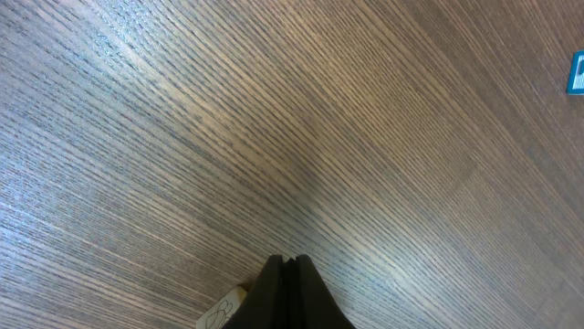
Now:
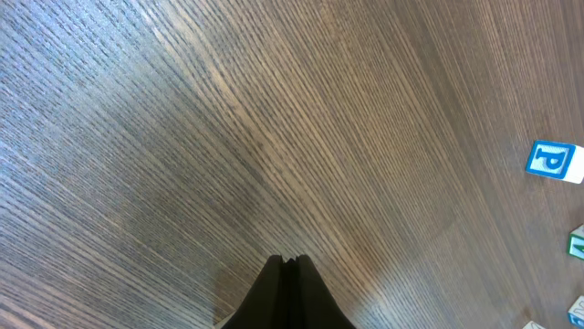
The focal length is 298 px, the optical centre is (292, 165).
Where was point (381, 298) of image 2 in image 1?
[396, 270]
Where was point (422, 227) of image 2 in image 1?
[432, 182]
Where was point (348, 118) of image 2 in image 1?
[301, 68]
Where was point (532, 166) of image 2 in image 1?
[576, 85]
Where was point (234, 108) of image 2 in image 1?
[156, 81]
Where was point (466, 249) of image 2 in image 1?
[499, 201]
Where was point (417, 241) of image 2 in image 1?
[429, 200]
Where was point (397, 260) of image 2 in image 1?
[406, 225]
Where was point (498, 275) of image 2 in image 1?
[552, 226]
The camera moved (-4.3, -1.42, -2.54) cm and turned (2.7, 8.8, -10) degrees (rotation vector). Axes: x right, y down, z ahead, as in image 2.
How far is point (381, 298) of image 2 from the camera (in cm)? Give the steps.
Match in image 1: (396, 270)
Lens distortion: small
With the camera's turn undone = (396, 270) rotated by (-2.7, -8.8, 10) degrees = (328, 294)
Shift in x = 328 - 381 = -53 px
Pixels from centre = 328 - 292 = 36 px
Depth = (focal length × move right - pixels from centre × move ahead) / shift = (298 × (-4.3) - 36 × (-2.54)) / (-53) = (-1281.4 - (-91.44)) / (-53) = -1189.96 / (-53) = 22.5 cm
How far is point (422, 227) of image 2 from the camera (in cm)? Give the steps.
Match in image 1: (432, 182)
Lens distortion: small
With the camera's turn undone = (432, 182) rotated by (-2.7, -8.8, 10) degrees = (374, 214)
Shift in x = 374 - 422 = -48 px
Pixels from centre = 374 - 292 = 82 px
Depth = (focal length × move right - pixels from centre × move ahead) / shift = (298 × (-4.3) - 82 × (-2.54)) / (-48) = (-1281.4 - (-208.28)) / (-48) = -1073.12 / (-48) = 22.4 cm
